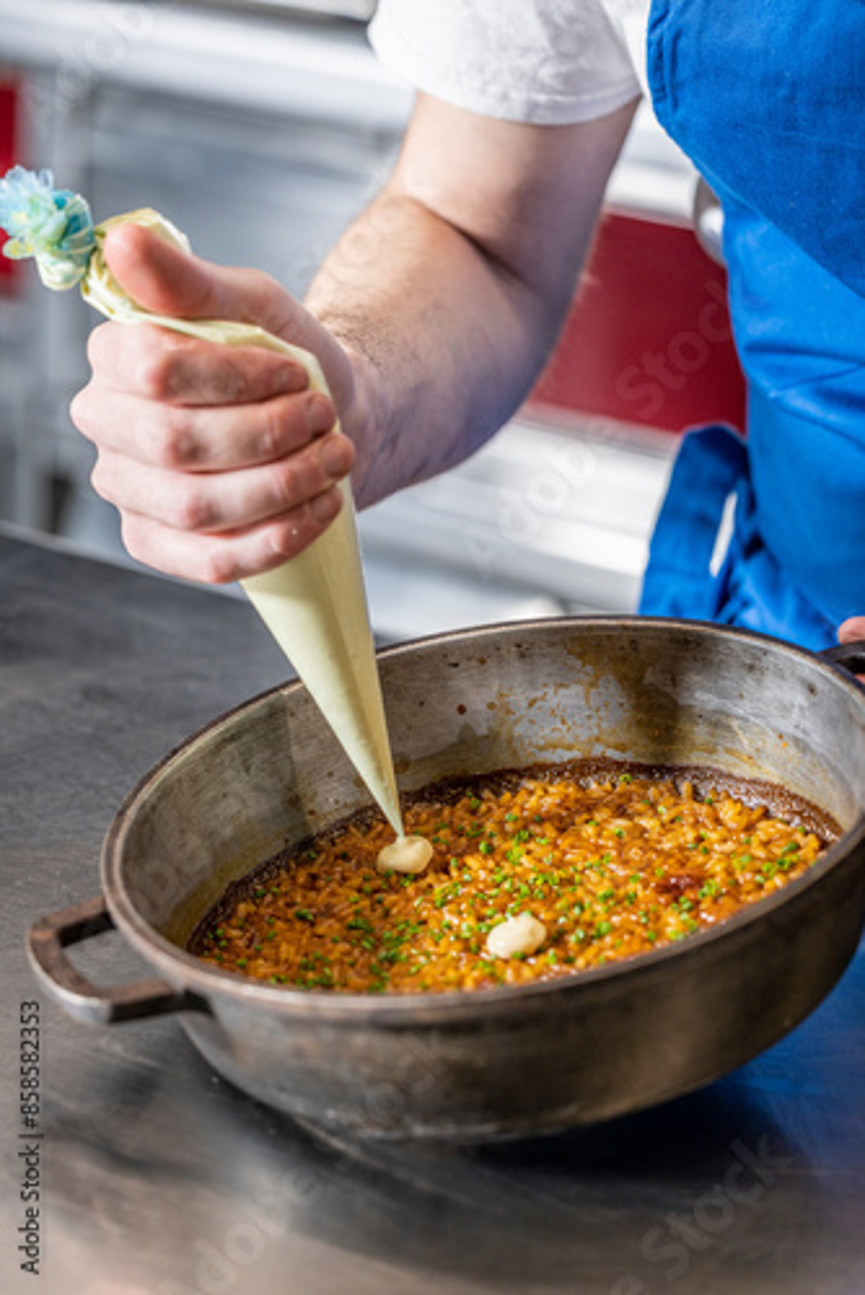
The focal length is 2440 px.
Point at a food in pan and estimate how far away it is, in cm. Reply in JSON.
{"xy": [516, 881], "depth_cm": 82.1}
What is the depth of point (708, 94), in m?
0.919
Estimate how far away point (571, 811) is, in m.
0.867
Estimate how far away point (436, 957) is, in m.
0.783
